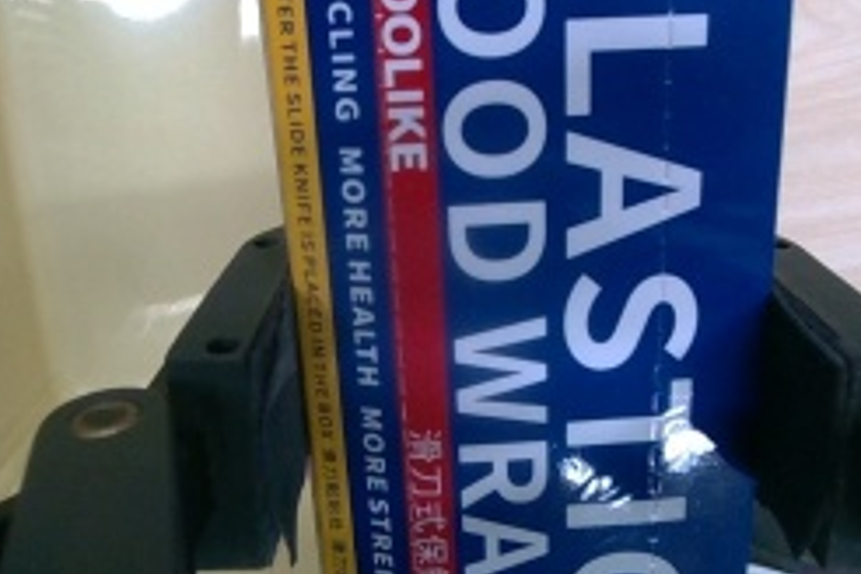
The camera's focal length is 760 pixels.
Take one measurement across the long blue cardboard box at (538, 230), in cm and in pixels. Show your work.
Actual span ≈ 5.2 cm
Endpoints: (288, 230), (771, 230)
Apparent span = 771 - 288 = 483 px
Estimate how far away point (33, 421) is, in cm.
30.0
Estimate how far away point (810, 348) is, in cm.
7.7
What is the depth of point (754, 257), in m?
0.082
